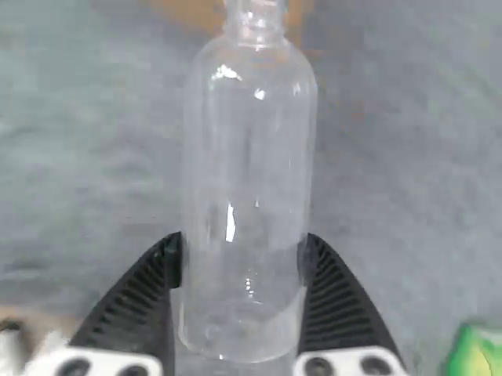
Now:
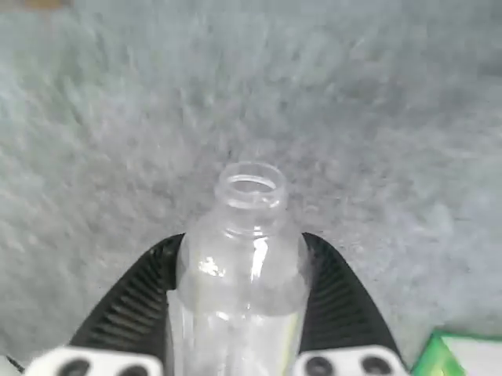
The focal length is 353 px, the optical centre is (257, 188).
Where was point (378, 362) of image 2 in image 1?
on the gripper
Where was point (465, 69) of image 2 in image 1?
out of view
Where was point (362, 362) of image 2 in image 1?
on the gripper
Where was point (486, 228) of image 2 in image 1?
out of view
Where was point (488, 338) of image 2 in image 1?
out of view
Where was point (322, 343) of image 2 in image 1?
on the gripper
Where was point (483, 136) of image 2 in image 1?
out of view
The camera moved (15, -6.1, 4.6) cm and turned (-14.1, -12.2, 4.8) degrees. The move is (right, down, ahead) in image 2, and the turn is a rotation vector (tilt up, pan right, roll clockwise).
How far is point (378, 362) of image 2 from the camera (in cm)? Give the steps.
In image 1: it moves with the camera, so can't triangulate
Estimated depth: about 7.5 cm
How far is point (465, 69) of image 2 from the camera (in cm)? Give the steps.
In image 1: out of view, so can't triangulate
Estimated depth: about 16.9 cm
